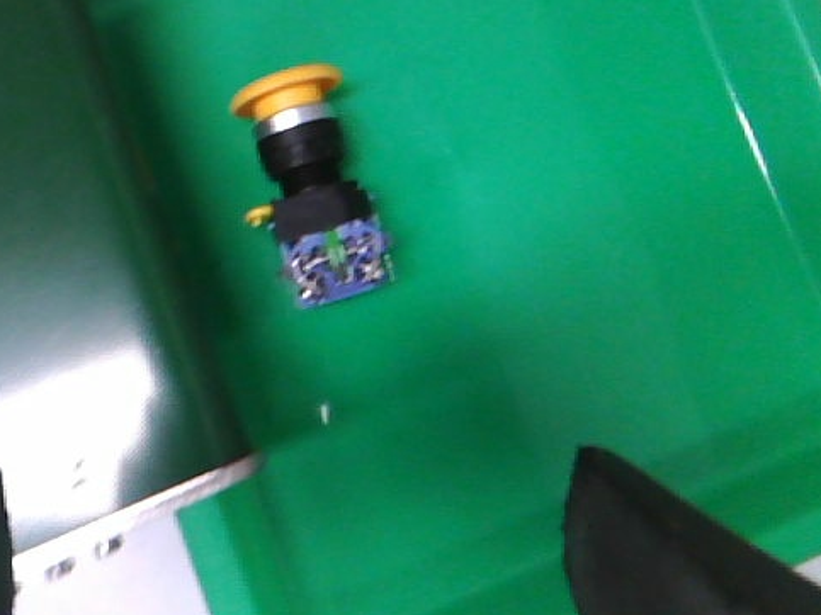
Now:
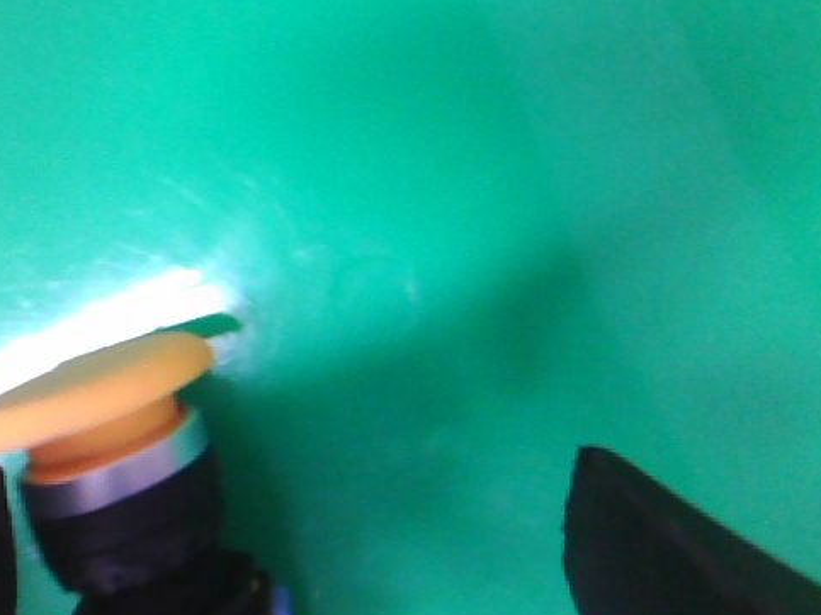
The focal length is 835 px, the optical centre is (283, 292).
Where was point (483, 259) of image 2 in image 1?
[476, 70]
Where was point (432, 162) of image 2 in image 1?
[455, 23]
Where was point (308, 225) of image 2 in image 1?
[395, 45]
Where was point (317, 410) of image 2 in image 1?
[391, 132]
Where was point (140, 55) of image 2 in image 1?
out of view
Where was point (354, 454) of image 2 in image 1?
[407, 156]
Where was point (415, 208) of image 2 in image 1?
[446, 43]
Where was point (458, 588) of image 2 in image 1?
[453, 225]
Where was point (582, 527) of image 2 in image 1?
on the gripper
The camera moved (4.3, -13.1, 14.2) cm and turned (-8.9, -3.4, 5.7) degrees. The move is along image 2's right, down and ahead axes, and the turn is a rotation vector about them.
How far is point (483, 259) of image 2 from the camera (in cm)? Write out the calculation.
In image 1: (476, 70)
Lens distortion: small
Corrected for the turn = (476, 70) rotated by (8.9, 3.4, -5.7) degrees = (510, -103)
Disparity in y = -103 - 259 = -362 px
Pixels from centre = -103 - 292 = -395 px
Depth = (focal length × move down - pixels from centre × move ahead) / disparity = (835 × (-13.1) - (-395) × 14.2) / (-362) = (-10938.5 - (-5609)) / (-362) = -5329.5 / (-362) = 14.7 cm
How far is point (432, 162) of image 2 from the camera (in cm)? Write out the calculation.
In image 1: (455, 23)
Lens distortion: small
Corrected for the turn = (455, 23) rotated by (8.9, 3.4, -5.7) degrees = (484, -154)
Disparity in y = -154 - 162 = -316 px
Pixels from centre = -154 - 292 = -446 px
Depth = (focal length × move down - pixels from centre × move ahead) / disparity = (835 × (-13.1) - (-446) × 14.2) / (-316) = (-10938.5 - (-6333.2)) / (-316) = -4605.3 / (-316) = 14.6 cm
